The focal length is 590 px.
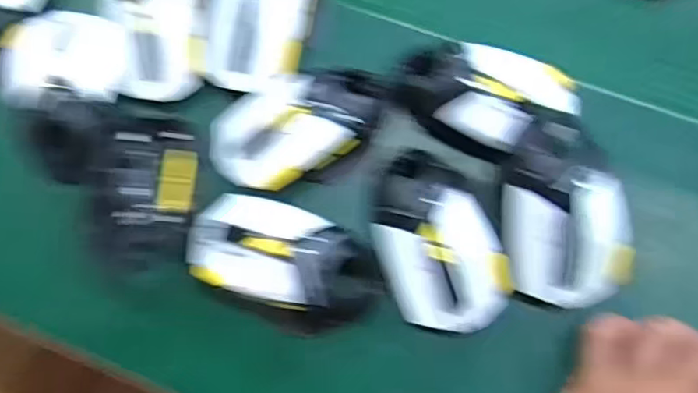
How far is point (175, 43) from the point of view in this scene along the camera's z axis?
408mm

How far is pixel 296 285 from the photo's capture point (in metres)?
0.358

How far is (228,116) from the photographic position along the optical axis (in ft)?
1.320

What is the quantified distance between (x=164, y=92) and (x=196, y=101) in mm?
23

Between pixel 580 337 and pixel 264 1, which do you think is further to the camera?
pixel 264 1

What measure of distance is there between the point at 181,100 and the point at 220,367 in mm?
186

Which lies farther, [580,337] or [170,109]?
[170,109]

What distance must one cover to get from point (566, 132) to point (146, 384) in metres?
0.316

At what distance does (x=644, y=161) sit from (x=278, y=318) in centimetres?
28.2

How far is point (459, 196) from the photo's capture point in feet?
1.195

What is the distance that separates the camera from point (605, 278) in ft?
1.175

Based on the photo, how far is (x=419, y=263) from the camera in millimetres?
361

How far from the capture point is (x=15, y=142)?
0.424 metres

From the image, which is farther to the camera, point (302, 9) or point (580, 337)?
point (302, 9)

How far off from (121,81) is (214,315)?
0.175 metres

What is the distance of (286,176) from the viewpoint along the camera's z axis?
15.12 inches

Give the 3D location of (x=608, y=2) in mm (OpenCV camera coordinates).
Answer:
(211, -158, 478)

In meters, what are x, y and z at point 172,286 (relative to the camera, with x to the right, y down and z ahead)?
(-0.118, 0.060, 0.393)

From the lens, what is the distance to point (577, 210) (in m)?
0.351

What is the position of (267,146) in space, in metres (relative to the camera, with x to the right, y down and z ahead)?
(-0.054, -0.033, 0.389)

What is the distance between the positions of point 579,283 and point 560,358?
0.048 meters
